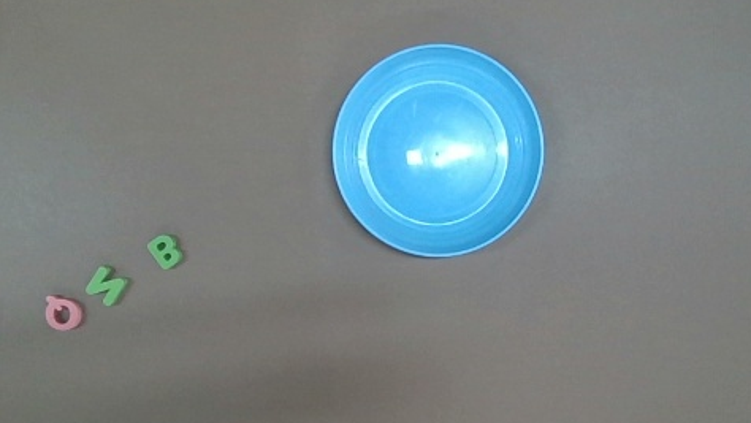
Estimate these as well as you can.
In the real world, how wide is the blue plate at (438, 133)?
196 millimeters
